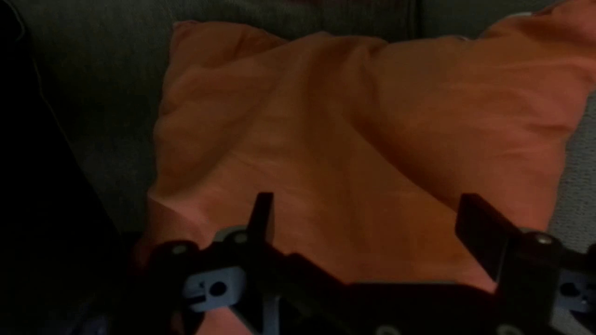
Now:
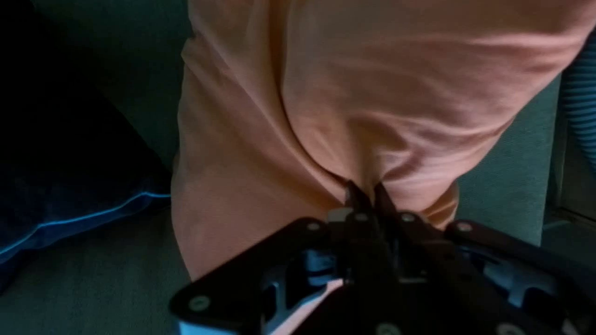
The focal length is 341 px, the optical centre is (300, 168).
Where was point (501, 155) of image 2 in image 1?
out of view
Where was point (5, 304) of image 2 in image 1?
out of view
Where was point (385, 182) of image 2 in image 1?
moved
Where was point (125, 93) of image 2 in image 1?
[133, 127]
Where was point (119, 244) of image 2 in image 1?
out of view
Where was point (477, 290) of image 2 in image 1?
on the gripper
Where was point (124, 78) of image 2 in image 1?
[130, 108]
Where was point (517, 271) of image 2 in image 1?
on the gripper
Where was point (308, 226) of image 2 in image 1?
on the gripper
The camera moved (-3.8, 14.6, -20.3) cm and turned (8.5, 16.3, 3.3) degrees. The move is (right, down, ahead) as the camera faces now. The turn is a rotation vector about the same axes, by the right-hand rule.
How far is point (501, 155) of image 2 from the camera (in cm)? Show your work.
Match in image 1: out of view, so can't triangulate
Depth: about 48.4 cm
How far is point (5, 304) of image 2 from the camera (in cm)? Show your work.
Match in image 1: out of view, so can't triangulate
Depth: about 43.0 cm
